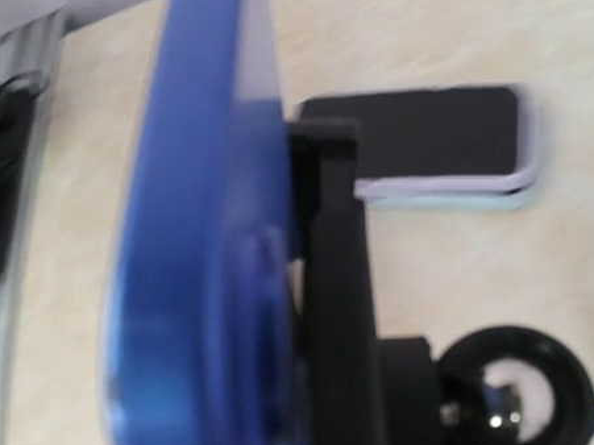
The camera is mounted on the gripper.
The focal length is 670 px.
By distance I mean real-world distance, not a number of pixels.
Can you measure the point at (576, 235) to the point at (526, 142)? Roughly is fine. 6 centimetres
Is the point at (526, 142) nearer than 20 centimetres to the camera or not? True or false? false
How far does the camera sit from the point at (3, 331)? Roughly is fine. 45 centimetres
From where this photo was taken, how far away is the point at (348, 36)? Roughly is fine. 50 centimetres
